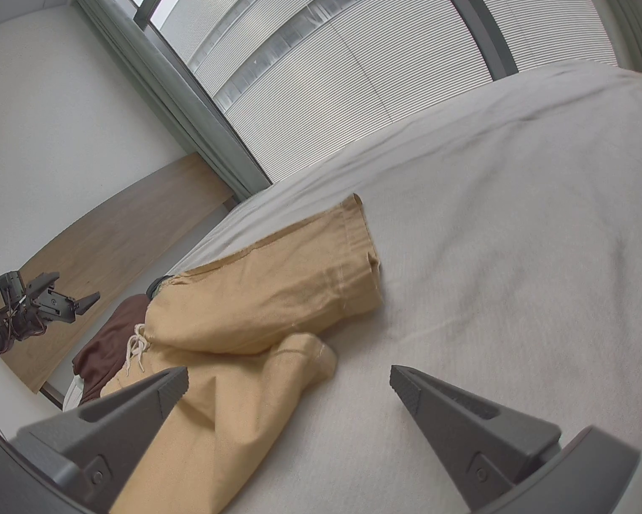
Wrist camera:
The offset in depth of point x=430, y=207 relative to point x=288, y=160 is -101.9 centimeters.
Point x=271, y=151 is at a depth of 121.8 centimeters.
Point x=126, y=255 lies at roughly 76.0 centimeters from the camera.
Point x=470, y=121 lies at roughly 35.0 centimeters from the camera.
